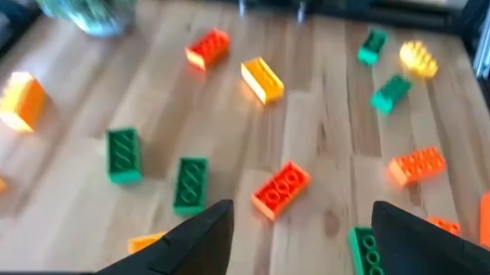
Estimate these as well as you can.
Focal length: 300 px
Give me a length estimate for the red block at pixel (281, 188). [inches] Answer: 2.8
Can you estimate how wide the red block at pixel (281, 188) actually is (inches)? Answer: 1.5
